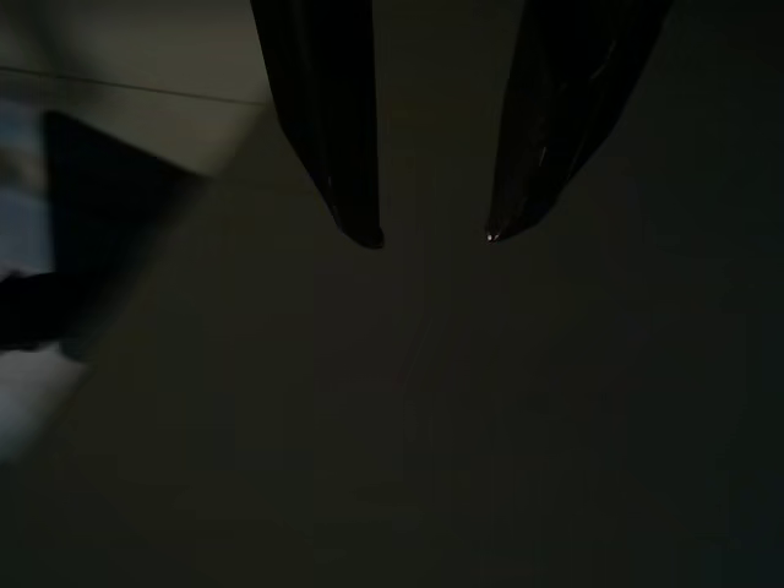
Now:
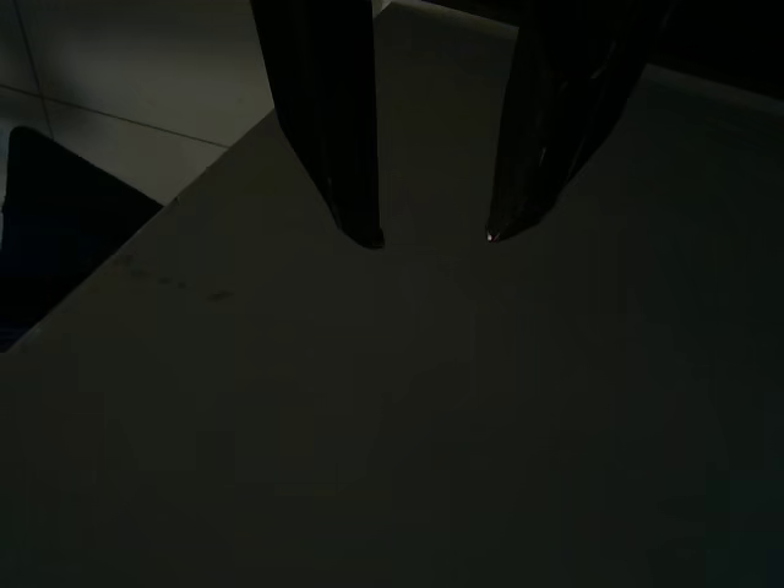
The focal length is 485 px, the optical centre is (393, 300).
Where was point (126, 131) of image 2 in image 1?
[148, 102]
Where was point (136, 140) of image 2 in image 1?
[159, 109]
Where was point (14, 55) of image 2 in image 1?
[26, 36]
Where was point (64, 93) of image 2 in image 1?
[81, 70]
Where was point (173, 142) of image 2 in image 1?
[195, 107]
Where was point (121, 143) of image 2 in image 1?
[145, 115]
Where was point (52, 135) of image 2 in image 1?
[77, 115]
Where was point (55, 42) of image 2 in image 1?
[63, 16]
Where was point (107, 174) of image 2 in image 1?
[136, 148]
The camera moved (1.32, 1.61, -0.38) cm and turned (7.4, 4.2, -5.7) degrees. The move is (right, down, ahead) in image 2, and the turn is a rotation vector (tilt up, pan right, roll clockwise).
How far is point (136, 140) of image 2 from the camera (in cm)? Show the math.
Match in image 1: (159, 109)
Lens distortion: small
With the camera's turn undone = (159, 109) rotated by (-7.4, -4.2, 5.7) degrees = (143, 149)
Parallax in y = 149 − 140 = 9 px, too small to triangulate
Estimated depth ≈ 81.8 cm
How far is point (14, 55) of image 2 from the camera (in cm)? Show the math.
Match in image 1: (26, 36)
Lens distortion: small
With the camera's turn undone = (26, 36) rotated by (-7.4, -4.2, 5.7) degrees = (19, 64)
Parallax in y = 64 − 55 = 9 px, too small to triangulate
Estimated depth ≈ 79.3 cm
